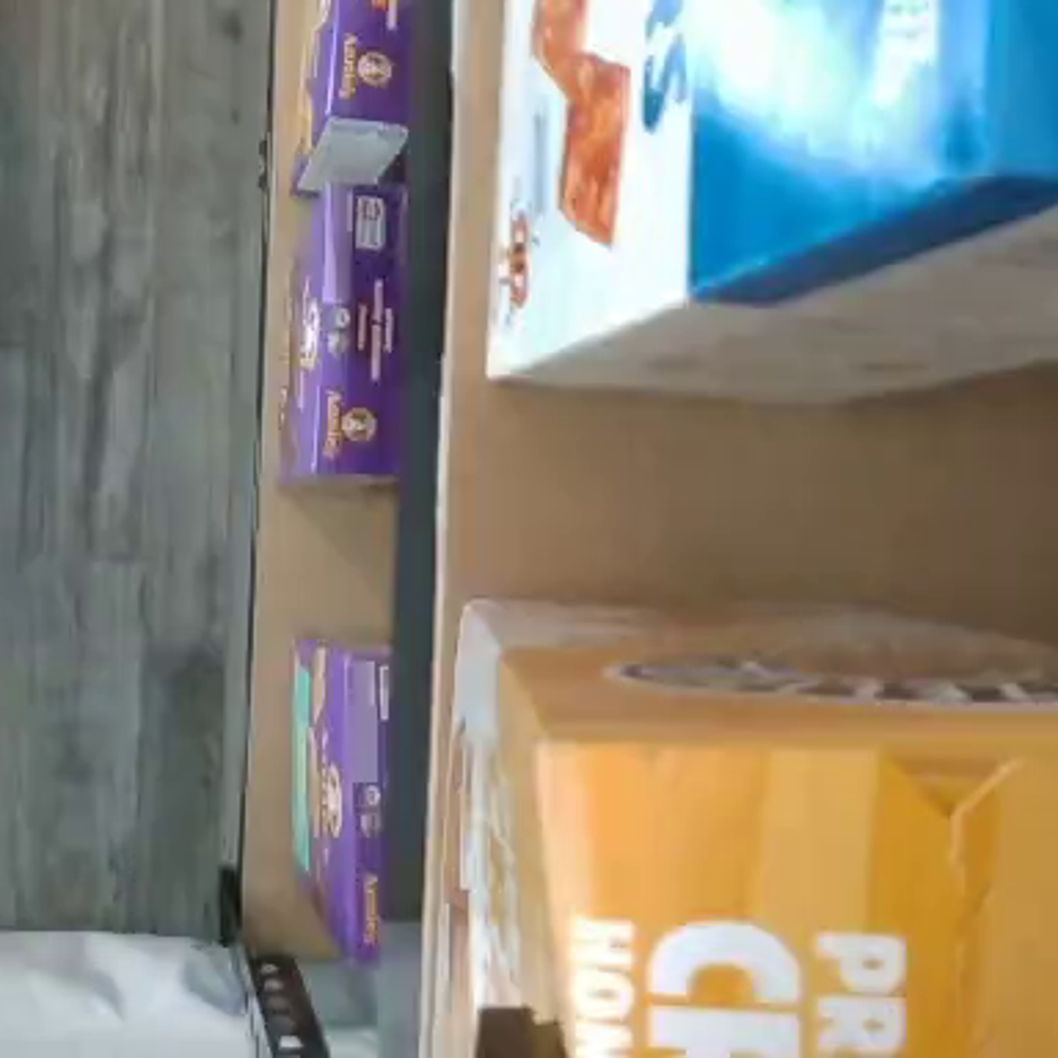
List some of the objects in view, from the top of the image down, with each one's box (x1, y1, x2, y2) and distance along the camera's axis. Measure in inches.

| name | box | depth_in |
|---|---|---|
| purple box | [281, 187, 405, 482] | 30.8 |
| purple box | [314, 647, 391, 962] | 30.7 |

